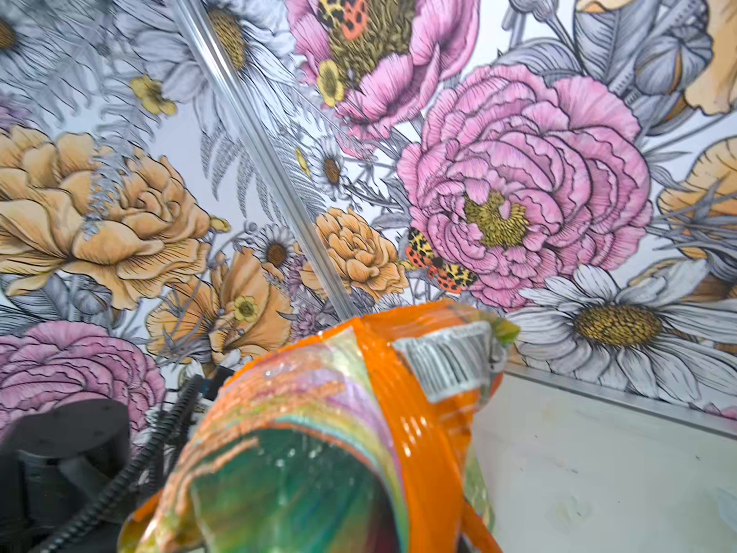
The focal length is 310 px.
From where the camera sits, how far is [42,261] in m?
0.489

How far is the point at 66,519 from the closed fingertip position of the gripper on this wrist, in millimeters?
235

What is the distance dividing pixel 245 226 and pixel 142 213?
0.193 meters

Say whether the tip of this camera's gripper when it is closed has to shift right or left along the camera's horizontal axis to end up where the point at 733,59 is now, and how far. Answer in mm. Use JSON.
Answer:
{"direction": "right", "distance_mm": 305}

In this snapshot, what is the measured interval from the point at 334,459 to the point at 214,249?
0.693 m

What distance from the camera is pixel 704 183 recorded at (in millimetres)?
315

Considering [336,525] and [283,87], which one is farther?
[283,87]

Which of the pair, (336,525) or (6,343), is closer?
(336,525)

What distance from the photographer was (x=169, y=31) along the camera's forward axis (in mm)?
595

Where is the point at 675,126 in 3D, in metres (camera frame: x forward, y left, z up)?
(0.308, -0.298, 0.136)

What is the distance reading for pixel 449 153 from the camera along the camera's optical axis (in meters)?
0.469

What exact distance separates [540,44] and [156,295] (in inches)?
27.48

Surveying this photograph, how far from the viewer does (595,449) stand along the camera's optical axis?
0.448 meters

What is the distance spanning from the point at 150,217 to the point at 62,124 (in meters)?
0.165

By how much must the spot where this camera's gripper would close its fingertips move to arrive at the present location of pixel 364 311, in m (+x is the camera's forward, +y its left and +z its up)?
(0.819, 0.012, -0.046)

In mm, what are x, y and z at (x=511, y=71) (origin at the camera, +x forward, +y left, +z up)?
(366, -165, 219)

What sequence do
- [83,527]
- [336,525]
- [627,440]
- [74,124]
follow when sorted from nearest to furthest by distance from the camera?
[336,525]
[83,527]
[627,440]
[74,124]

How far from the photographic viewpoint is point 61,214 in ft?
1.645

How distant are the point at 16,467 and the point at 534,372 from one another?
683mm

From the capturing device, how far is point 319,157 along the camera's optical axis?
25.57 inches

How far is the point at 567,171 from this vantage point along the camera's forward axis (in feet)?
1.261

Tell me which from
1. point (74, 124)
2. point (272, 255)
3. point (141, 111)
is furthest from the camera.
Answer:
point (272, 255)

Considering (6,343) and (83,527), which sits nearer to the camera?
(83,527)

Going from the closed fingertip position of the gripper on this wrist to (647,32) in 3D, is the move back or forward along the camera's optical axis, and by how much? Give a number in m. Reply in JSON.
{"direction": "forward", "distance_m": 0.197}

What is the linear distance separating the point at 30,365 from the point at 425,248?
2.233 ft

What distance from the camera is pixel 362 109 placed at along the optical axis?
1.709 ft

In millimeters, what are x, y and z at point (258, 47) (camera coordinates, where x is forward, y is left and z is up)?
(580, 198, 384)
